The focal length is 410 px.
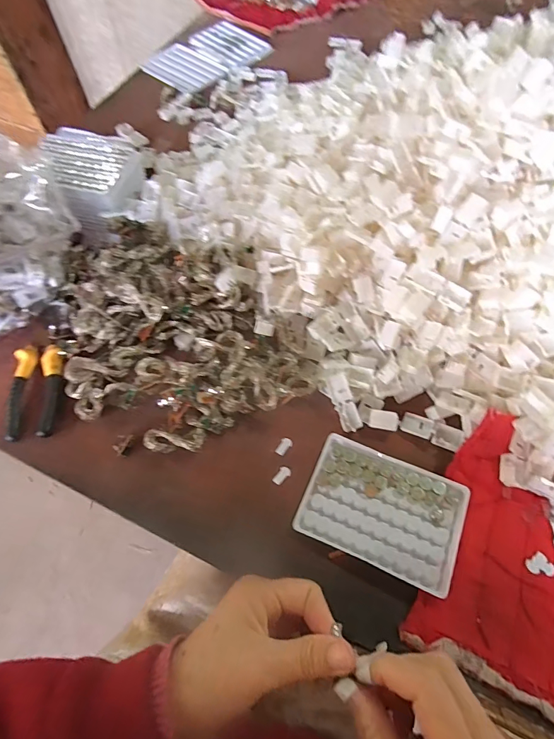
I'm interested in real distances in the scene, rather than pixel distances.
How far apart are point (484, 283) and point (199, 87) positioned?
22.23 inches

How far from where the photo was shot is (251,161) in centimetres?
48.8

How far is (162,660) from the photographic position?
238 millimetres

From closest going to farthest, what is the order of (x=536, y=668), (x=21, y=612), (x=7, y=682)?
(x=7, y=682) → (x=536, y=668) → (x=21, y=612)

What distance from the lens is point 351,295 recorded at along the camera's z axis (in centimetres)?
43.2

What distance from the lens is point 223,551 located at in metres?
0.346

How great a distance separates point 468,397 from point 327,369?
0.135 meters

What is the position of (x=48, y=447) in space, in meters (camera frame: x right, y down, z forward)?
(-0.216, 0.074, 0.387)

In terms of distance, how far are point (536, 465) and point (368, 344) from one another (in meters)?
0.183

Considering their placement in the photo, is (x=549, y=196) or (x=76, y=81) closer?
(x=549, y=196)

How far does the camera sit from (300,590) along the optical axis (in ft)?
0.874

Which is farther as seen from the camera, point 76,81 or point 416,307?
point 76,81

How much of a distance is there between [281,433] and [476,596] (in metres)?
0.206

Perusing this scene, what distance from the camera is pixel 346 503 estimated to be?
0.359 metres

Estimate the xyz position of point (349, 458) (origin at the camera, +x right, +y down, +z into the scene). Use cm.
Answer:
(6.7, 8.2, 37.6)

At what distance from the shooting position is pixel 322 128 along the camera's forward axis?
46.8 cm

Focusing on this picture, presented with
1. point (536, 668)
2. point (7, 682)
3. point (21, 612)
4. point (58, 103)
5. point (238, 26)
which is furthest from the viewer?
point (58, 103)

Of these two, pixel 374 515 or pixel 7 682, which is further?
pixel 374 515

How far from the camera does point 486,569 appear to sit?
0.333 metres

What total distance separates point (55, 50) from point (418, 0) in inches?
35.40

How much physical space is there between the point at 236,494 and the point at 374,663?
174 millimetres

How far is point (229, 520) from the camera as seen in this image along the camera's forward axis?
14.06 inches

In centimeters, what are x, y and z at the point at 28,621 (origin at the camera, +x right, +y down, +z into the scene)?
(-56.9, 57.7, 93.6)
